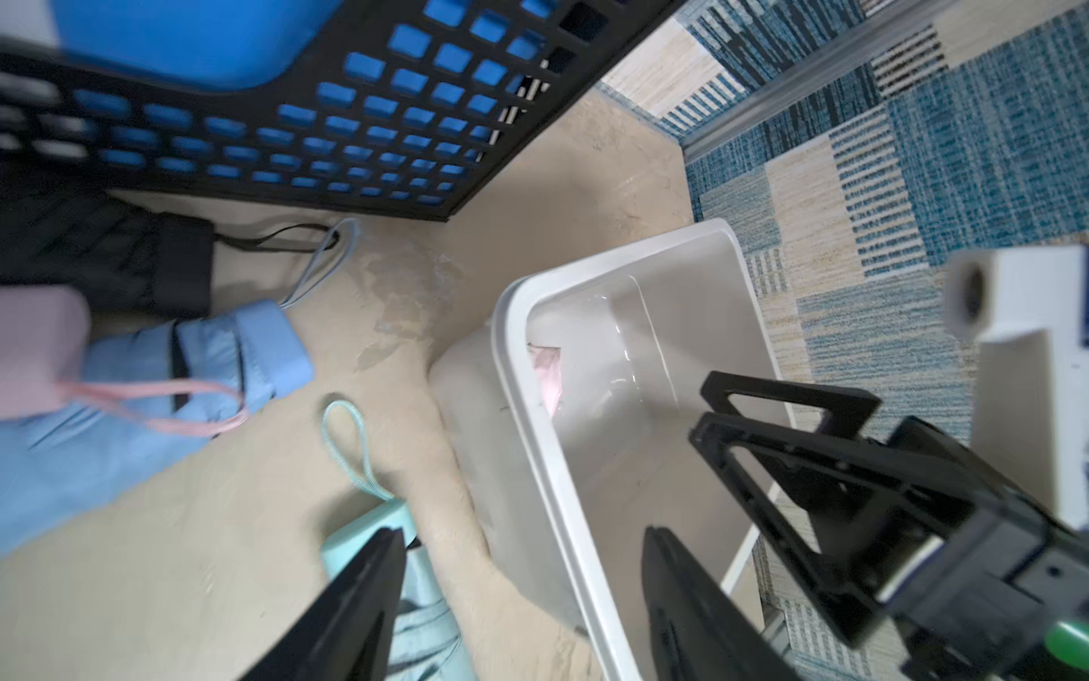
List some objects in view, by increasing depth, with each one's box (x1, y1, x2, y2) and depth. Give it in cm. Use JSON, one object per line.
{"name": "blue plastic container", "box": [50, 0, 340, 91], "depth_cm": 15.9}
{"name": "black plastic basket", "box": [0, 0, 679, 220], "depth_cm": 20.6}
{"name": "teal folded umbrella", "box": [321, 400, 477, 681], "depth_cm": 22.7}
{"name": "blue patchwork rug", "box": [687, 0, 1089, 681], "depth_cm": 53.3}

